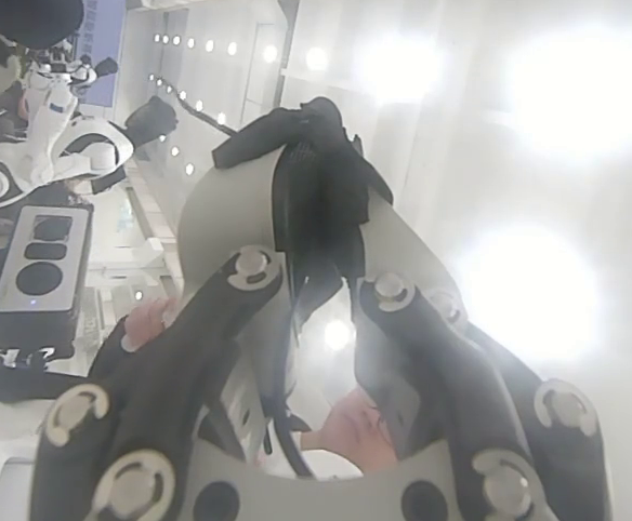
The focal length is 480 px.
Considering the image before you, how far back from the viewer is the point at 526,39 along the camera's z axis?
384.5 centimetres

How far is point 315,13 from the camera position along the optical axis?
5.868 meters

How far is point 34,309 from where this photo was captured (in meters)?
0.225

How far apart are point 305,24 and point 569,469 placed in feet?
21.900

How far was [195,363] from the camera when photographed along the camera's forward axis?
0.081 metres

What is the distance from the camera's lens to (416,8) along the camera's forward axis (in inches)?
191.19

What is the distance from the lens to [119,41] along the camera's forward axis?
5996mm

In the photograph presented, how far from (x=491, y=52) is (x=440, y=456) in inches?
190.07

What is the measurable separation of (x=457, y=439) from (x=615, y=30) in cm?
421.8

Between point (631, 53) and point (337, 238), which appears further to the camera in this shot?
point (631, 53)

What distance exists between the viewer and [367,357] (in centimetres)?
9.8

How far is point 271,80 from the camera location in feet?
21.395

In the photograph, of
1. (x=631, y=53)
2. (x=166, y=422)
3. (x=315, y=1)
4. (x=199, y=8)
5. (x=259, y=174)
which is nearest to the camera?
(x=166, y=422)

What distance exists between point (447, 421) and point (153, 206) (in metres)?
6.909

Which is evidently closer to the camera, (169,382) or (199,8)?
(169,382)

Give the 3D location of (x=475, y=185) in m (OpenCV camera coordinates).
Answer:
(1.527, -0.749, 4.476)

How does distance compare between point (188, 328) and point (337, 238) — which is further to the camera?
point (337, 238)

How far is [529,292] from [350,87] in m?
3.157

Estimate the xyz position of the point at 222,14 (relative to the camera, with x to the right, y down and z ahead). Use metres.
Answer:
(-1.408, -3.717, 6.682)

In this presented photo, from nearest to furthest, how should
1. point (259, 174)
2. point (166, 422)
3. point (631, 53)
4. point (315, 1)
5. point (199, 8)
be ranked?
1. point (166, 422)
2. point (259, 174)
3. point (631, 53)
4. point (315, 1)
5. point (199, 8)

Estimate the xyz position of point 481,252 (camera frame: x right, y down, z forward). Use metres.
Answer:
(1.542, -0.121, 4.496)

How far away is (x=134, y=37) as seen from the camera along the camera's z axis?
21.050 feet

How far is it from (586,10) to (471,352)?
14.370 ft
